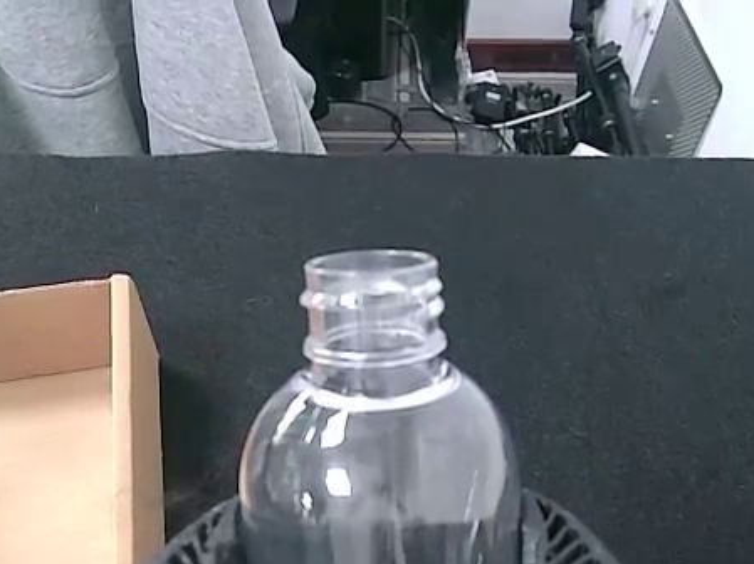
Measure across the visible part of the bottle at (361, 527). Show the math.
Actual span ≈ 5.0 cm
Opposite edges: (242, 527), (518, 527)
Apparent span = 518 − 242 = 276 px
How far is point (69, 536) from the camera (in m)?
0.30
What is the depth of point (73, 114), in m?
0.54
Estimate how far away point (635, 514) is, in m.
0.29
